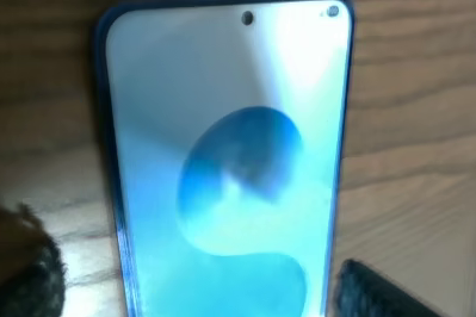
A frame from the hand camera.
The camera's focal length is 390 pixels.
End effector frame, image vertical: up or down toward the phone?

Up

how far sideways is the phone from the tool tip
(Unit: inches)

0.3 inches right

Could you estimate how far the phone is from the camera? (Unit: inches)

3.7 inches

